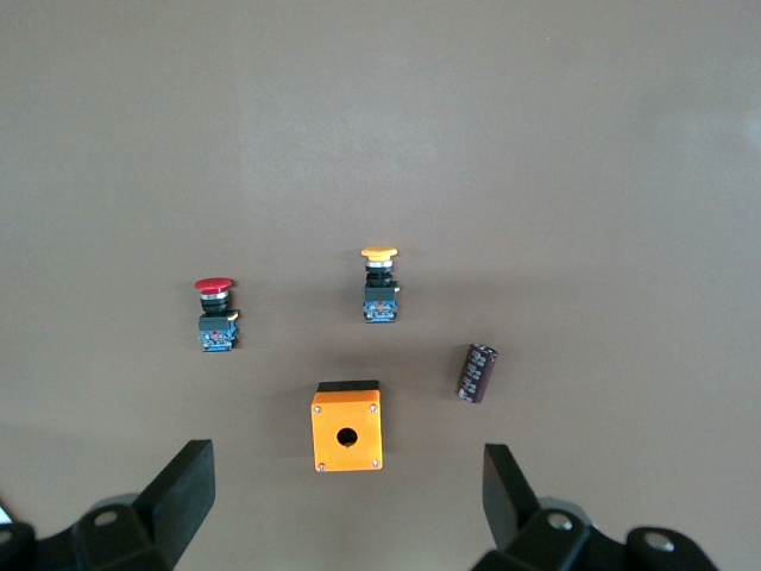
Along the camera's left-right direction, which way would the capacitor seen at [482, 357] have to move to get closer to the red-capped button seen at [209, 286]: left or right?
Left
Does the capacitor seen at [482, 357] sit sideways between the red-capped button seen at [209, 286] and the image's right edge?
Yes
